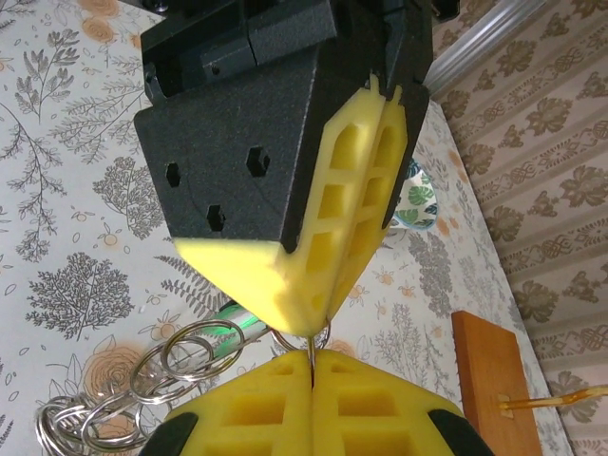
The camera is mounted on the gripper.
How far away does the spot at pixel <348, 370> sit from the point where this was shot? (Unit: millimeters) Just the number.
78
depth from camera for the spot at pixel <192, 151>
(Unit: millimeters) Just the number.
81
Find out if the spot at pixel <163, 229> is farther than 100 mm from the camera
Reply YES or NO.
YES
